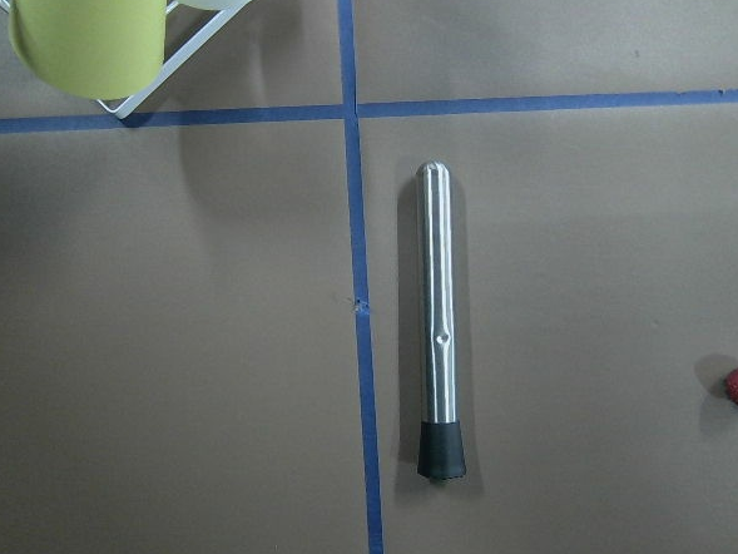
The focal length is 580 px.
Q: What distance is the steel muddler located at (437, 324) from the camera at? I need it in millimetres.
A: Maybe 381 millimeters.
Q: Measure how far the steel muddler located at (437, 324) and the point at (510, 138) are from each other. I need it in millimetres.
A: My estimate is 141 millimeters.
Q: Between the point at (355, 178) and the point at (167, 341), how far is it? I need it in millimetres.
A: Roughly 167 millimeters in a straight line.
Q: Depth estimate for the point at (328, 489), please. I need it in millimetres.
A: I'd estimate 392 millimeters.
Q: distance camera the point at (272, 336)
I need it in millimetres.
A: Around 393 millimeters.
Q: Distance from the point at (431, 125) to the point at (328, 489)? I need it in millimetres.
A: Just about 258 millimeters.
